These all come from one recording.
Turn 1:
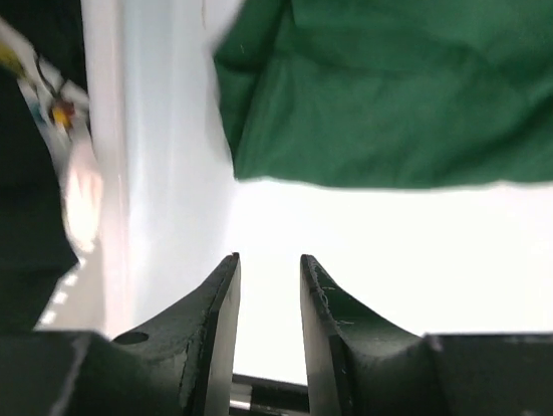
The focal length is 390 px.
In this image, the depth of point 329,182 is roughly 9.9 in.
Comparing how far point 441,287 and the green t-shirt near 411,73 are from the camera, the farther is point 441,287.
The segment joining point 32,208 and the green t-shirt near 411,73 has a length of 8.1 in.
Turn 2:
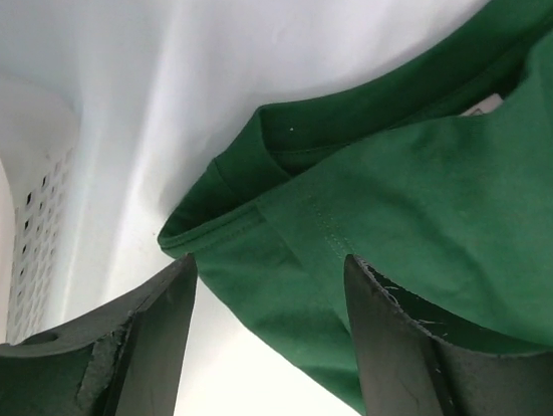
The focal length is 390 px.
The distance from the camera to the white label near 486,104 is 6.4 in.
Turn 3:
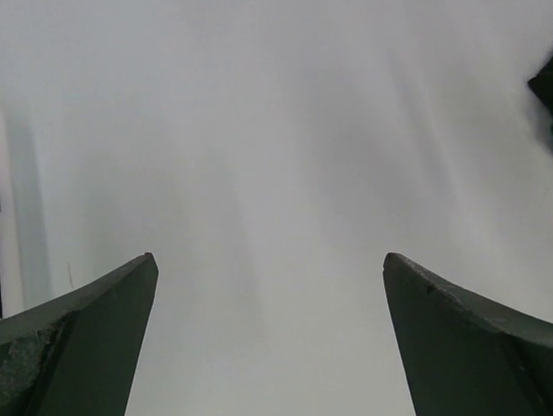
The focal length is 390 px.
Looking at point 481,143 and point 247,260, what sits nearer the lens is point 247,260.
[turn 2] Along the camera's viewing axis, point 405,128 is 6.4 in out.
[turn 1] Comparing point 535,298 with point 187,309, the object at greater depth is point 535,298.
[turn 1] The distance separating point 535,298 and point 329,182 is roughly 8.1 in.
